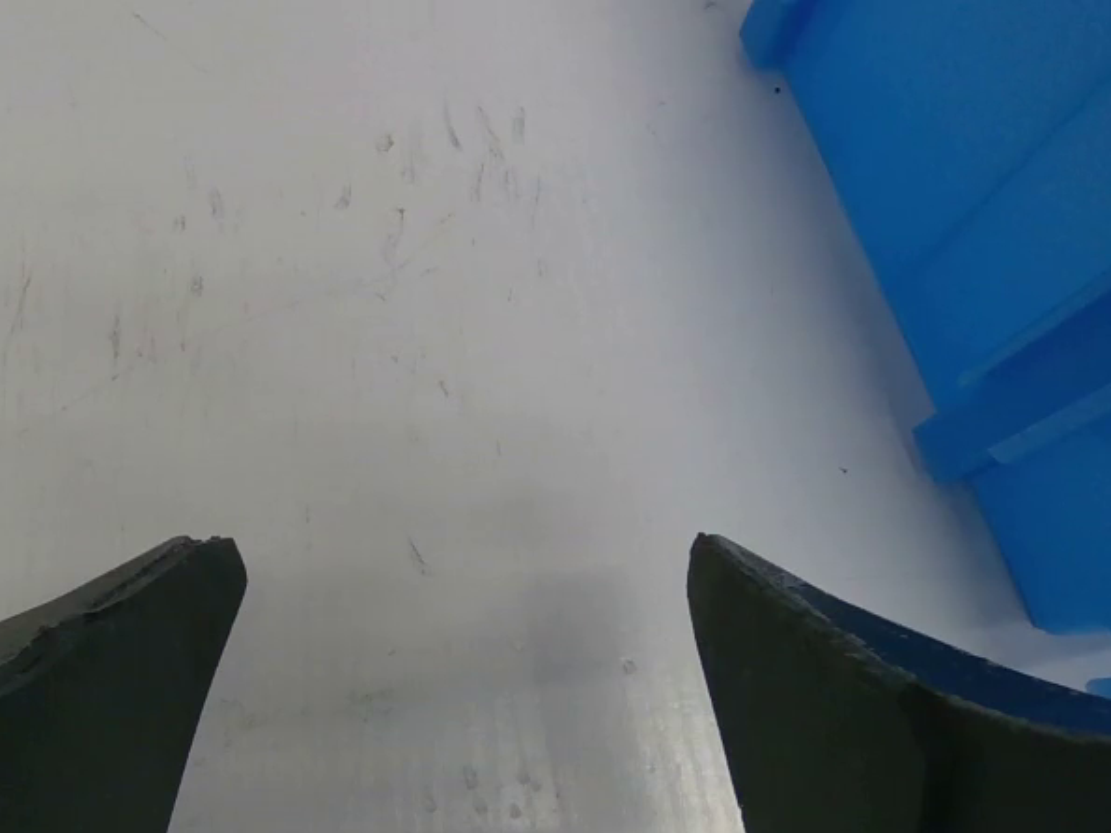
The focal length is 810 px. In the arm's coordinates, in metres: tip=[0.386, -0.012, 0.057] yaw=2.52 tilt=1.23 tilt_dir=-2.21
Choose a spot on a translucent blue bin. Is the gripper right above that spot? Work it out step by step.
Translucent blue bin: pixel (1022, 122)
Spot straight below the gripper: (447, 601)
Offset right in the picture ≈ 0.115 m
Offset up in the picture ≈ 0.086 m
Picture right, in the arm's axes = (cos(yaw), sin(yaw)) = (cos(2.52), sin(2.52)) = (-0.813, 0.582)
Picture up, in the arm's axes = (-sin(yaw), cos(yaw)) = (-0.582, -0.813)
Move = offset right × picture right + offset up × picture up = 0.115 × (-0.813, 0.582) + 0.086 × (-0.582, -0.813) = (-0.144, -0.003) m
Target = tip + move = (0.386, -0.012) + (-0.144, -0.003) = (0.242, -0.015) m
Length of the move = √((-0.144)² + (-0.003)²) = 0.144 m
Lined up (within 0.02 m)? 0.144 ≥ 0.02, so no
